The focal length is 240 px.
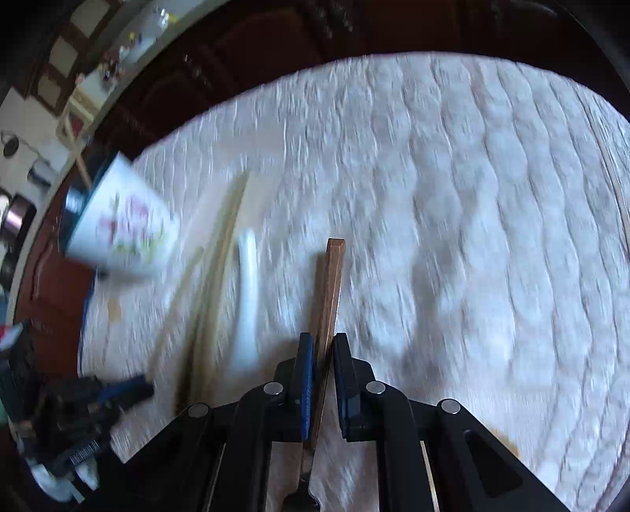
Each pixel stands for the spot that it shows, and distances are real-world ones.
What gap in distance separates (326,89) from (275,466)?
287 mm

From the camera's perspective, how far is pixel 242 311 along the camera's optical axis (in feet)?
0.528

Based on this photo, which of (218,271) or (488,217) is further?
(218,271)

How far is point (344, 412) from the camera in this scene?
68mm

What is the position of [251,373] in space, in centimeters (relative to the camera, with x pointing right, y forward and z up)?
(-4.2, 14.2, -6.0)

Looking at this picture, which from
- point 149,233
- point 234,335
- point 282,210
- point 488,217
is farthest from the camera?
point 149,233

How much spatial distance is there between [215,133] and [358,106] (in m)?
0.169

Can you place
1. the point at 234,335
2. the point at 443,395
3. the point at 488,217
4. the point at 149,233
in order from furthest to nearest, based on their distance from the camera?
the point at 149,233 → the point at 234,335 → the point at 488,217 → the point at 443,395

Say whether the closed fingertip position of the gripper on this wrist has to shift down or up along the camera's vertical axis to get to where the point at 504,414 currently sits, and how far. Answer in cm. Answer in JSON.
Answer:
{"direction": "down", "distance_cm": 3.0}

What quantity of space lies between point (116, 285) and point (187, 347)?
228mm

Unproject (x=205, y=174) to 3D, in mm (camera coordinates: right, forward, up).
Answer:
(-131, 243, 123)

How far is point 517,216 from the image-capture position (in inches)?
4.27

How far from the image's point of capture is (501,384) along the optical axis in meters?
0.085

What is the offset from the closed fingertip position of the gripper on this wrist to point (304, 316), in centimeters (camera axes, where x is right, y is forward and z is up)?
(-0.9, 1.2, 1.5)

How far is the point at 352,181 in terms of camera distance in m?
0.163

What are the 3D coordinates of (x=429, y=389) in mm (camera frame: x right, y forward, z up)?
(54, 99, -52)

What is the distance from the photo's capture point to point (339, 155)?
172 millimetres

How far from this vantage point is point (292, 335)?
14.0 cm

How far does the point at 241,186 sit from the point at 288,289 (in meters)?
0.122

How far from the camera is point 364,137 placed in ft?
0.537

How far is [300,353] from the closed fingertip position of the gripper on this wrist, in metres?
0.031

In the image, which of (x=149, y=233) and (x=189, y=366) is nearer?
(x=189, y=366)

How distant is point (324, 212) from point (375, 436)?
0.459ft

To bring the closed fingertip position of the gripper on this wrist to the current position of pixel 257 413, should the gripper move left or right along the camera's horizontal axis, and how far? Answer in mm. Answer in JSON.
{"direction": "left", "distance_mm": 19}

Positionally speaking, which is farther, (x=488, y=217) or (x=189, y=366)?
(x=189, y=366)

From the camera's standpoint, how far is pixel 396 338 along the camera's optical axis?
0.117 meters

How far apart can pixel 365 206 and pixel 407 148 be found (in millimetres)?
59
